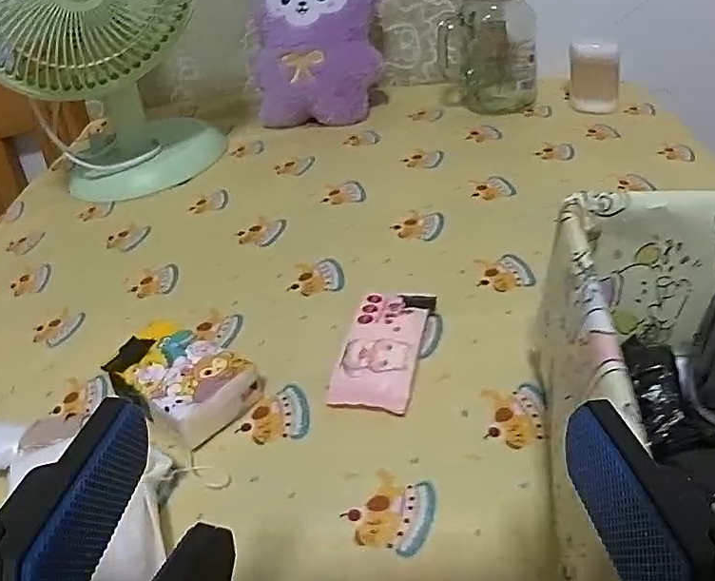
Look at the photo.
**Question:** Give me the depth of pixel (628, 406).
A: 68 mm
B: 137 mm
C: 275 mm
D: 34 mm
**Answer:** B

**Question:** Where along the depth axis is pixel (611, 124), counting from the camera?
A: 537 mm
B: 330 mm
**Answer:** A

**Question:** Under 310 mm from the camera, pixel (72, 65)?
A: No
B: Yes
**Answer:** A

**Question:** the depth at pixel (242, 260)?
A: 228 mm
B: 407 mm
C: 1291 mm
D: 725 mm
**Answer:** B

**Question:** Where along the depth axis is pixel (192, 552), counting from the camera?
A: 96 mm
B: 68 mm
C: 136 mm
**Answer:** A

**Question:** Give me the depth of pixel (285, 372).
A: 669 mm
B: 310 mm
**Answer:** B

